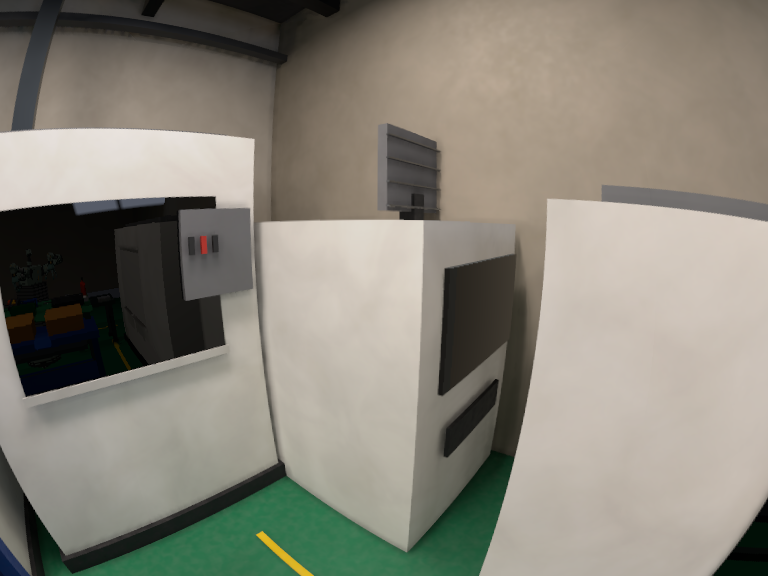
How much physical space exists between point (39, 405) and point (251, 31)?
339.7 centimetres

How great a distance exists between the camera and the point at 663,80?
1.105m

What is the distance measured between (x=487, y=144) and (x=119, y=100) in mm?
2655

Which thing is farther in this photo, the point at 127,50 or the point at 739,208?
the point at 127,50

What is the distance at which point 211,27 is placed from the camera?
220.4cm

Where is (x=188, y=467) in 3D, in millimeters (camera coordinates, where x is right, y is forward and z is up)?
(-940, 1324, -863)

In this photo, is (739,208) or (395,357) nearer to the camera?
(739,208)

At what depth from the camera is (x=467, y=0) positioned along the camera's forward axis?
1.638 meters

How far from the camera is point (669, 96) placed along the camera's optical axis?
1110 millimetres

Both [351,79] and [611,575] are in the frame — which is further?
[351,79]

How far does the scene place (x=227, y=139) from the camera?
1333mm

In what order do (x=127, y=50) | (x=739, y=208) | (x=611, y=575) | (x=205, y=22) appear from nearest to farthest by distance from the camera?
(x=739, y=208) → (x=611, y=575) → (x=127, y=50) → (x=205, y=22)

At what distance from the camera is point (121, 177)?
99.6 centimetres

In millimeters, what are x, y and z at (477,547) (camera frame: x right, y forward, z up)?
(442, 1273, -1227)

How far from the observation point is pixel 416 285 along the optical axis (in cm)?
104.5

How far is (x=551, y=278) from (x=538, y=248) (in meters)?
1.236

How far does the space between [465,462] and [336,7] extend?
3.447m

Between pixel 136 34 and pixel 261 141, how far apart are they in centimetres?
158.6

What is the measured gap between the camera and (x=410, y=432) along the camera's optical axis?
1.147 metres

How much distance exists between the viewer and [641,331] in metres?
0.507

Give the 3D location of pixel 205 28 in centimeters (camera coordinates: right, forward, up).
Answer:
(-158.0, 216.5, 229.7)

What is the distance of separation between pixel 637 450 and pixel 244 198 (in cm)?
166.4

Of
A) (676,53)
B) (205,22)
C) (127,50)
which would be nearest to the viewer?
(676,53)
